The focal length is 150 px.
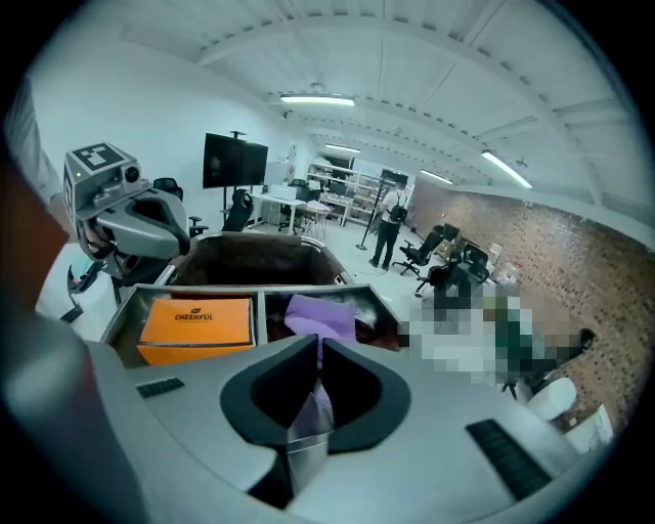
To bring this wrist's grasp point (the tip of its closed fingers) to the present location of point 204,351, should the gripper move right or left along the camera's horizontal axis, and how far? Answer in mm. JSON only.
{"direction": "left", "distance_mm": 131}

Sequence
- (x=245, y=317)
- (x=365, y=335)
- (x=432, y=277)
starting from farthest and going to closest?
(x=432, y=277), (x=365, y=335), (x=245, y=317)

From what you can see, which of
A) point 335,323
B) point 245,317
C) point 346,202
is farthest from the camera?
point 346,202

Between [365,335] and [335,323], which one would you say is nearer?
[335,323]

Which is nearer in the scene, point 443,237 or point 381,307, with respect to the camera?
point 381,307

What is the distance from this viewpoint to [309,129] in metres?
3.879

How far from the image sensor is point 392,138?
3186 millimetres

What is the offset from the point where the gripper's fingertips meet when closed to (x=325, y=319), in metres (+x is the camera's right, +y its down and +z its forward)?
(0.013, 0.044, 0.131)

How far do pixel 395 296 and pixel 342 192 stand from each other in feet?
12.960

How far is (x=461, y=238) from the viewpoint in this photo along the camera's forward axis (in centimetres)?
349.2

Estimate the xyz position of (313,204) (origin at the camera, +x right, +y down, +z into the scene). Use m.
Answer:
(-0.180, -1.142, 3.097)

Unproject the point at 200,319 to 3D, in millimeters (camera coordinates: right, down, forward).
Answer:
(-162, 80, 166)

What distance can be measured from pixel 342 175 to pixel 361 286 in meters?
5.497

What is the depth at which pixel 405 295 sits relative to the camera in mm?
2313

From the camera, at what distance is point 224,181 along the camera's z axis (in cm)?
190.3

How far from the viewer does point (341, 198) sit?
4.945 m

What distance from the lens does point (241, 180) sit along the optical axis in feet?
7.119

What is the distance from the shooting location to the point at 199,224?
2.158 meters

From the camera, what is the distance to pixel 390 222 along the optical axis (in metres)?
2.573

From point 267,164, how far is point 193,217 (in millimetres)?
2149

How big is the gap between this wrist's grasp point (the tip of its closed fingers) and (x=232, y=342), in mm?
123

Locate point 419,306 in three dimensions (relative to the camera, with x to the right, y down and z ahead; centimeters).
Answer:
(148.8, 72.8, 210.4)

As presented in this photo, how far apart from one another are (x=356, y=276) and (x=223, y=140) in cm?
282.3

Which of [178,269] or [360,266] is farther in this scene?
[360,266]

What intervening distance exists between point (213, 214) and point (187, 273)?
8.936ft

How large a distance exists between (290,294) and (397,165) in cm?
555.4

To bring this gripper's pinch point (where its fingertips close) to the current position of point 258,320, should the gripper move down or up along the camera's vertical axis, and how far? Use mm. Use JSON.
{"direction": "down", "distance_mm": 32}
